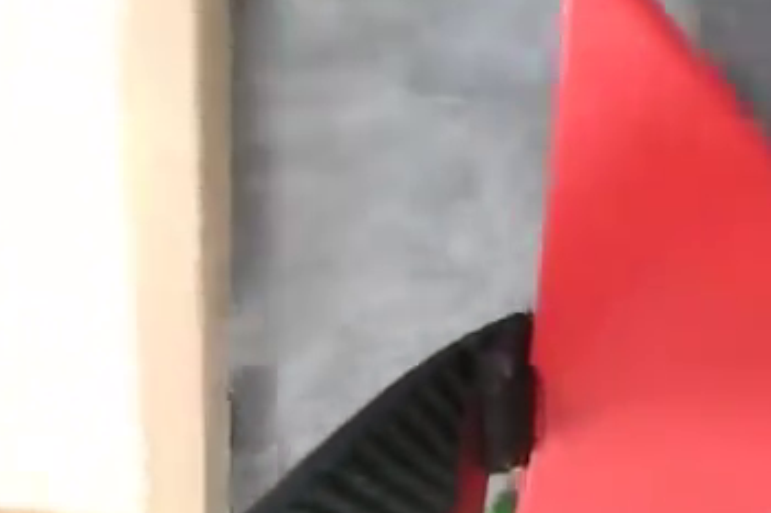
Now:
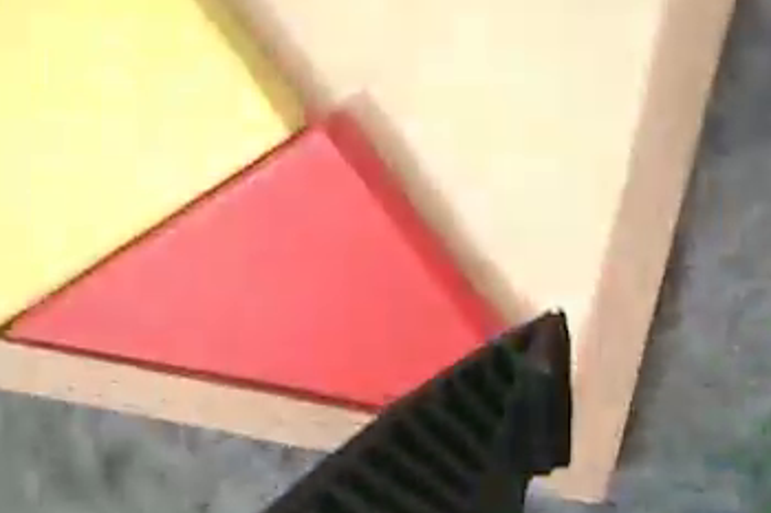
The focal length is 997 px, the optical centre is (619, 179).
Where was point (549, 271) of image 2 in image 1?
[98, 392]
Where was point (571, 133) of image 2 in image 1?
[81, 258]
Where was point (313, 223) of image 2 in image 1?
out of view
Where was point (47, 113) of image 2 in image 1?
out of view
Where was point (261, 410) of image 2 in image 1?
out of view
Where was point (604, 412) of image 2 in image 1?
out of view
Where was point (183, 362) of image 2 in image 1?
out of view
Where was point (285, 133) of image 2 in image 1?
out of view
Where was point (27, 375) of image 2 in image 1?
out of view
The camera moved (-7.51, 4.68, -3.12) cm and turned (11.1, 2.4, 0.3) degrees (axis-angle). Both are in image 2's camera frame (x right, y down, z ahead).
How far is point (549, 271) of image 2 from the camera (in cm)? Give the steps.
Same point in image 1: (98, 392)
Lens distortion: small
Corrected for the turn = (98, 392) rotated by (-11.1, -2.4, -0.3) degrees = (9, 617)
Disparity in x = 9 − 549 = -540 px
Pixels from centre = 9 − 619 = -610 px
Depth = (focal length × move right − pixels from centre × move ahead) / disparity = (997 × (-7.51) − (-610) × (-3.12)) / (-540) = (-7487.47 − 1903.2) / (-540) = -9390.67 / (-540) = 17.4 cm
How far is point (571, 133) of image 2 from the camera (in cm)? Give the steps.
Same point in image 1: (81, 258)
Lens distortion: small
Corrected for the turn = (81, 258) rotated by (-11.1, -2.4, -0.3) degrees = (6, 466)
Disparity in x = 6 − 571 = -565 px
Pixels from centre = 6 − 619 = -613 px
Depth = (focal length × move right − pixels from centre × move ahead) / disparity = (997 × (-7.51) − (-613) × (-3.12)) / (-565) = (-7487.47 − 1912.56) / (-565) = -9400.03 / (-565) = 16.6 cm
